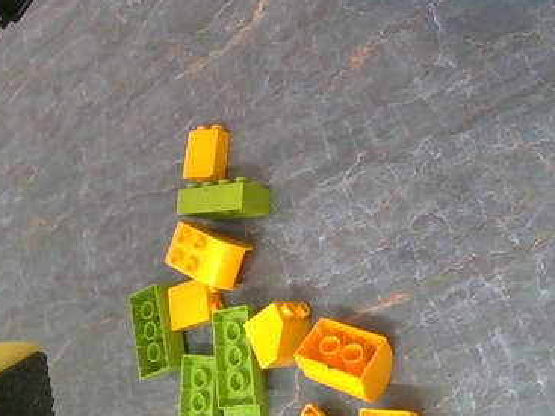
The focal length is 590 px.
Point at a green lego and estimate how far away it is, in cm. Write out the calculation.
Position in the image: (158, 342)
Edges: (151, 287), (163, 372)
Apparent size = √((163 − 151)² + (372 − 287)²) = 86 px
Physical size ≈ 6.4 cm
Distance = focal length × physical size / apparent size = 590 × 6.4 / 86 = 43.9 cm
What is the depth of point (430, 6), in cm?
40.0
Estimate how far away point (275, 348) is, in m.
0.367
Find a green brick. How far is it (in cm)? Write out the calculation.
Position in the image: (212, 198)
Edges: (177, 198), (269, 198)
Apparent size = 269 − 177 = 92 px
Physical size ≈ 7.1 cm
Distance = focal length × physical size / apparent size = 590 × 7.1 / 92 = 45.5 cm
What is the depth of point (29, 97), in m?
0.653
